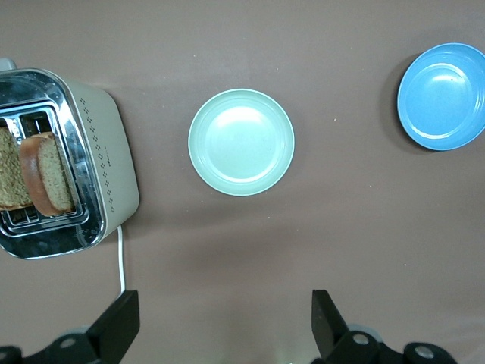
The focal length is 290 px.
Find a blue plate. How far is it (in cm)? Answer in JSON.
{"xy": [442, 89], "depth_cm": 56.4}
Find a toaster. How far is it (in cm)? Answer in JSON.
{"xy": [41, 101], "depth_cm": 36.8}
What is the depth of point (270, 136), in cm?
56.4
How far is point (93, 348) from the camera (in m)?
0.105
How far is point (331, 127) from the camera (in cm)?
57.4
